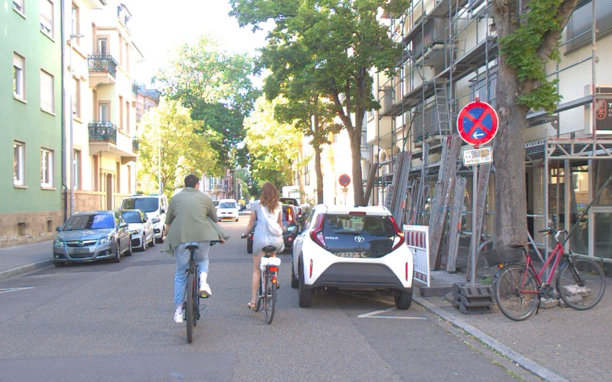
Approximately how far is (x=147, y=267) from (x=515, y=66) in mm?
11162

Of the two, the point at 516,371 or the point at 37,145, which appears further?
the point at 37,145

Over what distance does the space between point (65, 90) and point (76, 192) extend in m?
4.58

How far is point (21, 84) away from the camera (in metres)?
25.8

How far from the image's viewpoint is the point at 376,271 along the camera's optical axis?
34.2 feet

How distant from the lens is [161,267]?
59.1ft

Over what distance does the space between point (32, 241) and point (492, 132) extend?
20.7 meters

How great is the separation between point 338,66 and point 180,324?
14617mm

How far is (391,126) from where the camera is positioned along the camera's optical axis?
1312 inches

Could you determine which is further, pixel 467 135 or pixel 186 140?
pixel 186 140

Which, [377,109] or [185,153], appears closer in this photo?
[377,109]

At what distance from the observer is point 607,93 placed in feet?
39.9

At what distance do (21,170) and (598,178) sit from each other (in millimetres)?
19963

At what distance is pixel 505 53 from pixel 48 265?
46.8 ft

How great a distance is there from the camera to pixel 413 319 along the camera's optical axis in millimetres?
9996

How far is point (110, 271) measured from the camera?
17638 millimetres

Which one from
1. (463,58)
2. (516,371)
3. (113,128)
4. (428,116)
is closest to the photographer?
(516,371)

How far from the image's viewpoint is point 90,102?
36.0 m

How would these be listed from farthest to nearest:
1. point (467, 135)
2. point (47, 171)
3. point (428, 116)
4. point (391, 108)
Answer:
point (391, 108) → point (47, 171) → point (428, 116) → point (467, 135)

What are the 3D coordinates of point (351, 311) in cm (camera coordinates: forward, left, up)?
(1059, -69, -172)

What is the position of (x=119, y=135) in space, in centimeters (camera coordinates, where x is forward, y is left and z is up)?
(3859, 1021, 288)

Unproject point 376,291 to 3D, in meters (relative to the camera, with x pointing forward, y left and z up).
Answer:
(10.58, -1.05, -1.43)

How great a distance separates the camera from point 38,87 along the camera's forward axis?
27.4m
